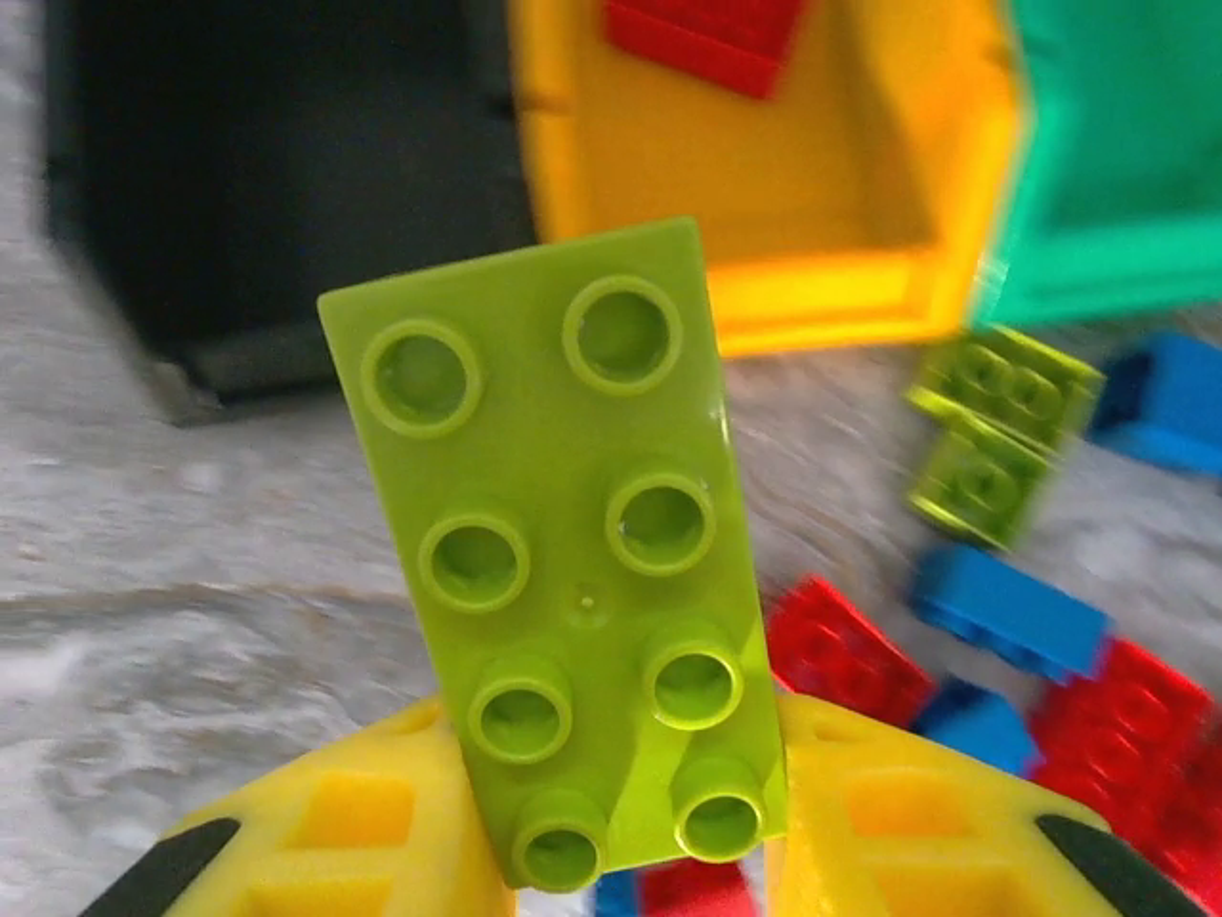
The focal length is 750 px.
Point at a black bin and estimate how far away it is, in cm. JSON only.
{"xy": [270, 172], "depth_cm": 26.0}
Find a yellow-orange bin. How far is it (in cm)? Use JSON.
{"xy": [841, 308], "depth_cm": 22.0}
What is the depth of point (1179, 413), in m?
0.223
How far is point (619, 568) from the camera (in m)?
0.069
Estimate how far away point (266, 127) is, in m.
0.262
